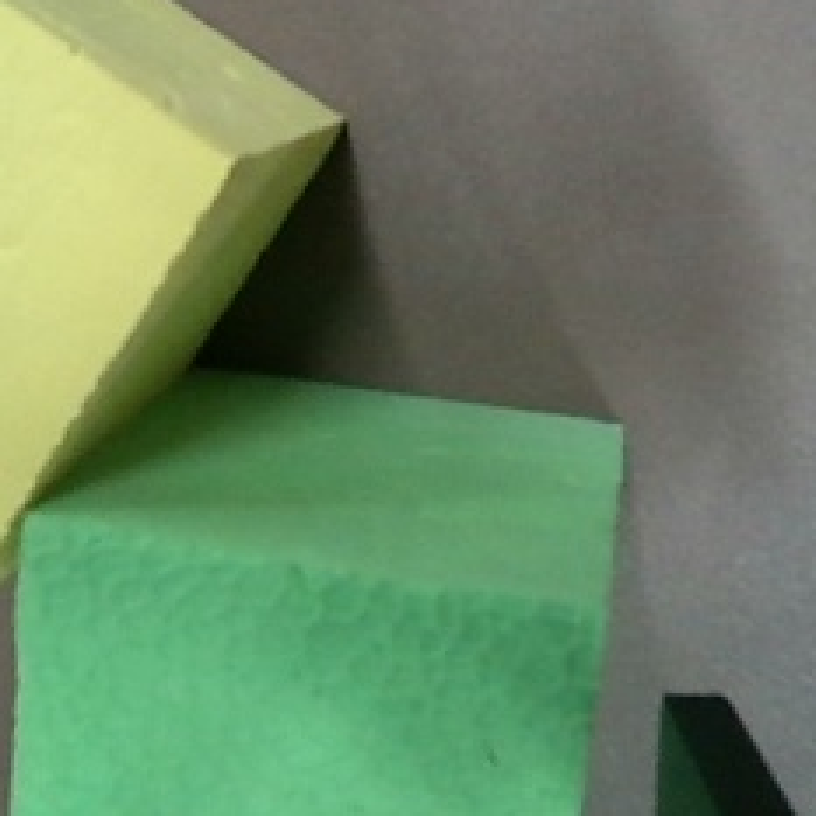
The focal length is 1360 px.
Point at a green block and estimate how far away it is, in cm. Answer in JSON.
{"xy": [316, 604], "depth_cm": 13.4}
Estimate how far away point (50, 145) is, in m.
0.13
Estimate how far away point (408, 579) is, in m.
0.13
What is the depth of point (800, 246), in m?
0.18
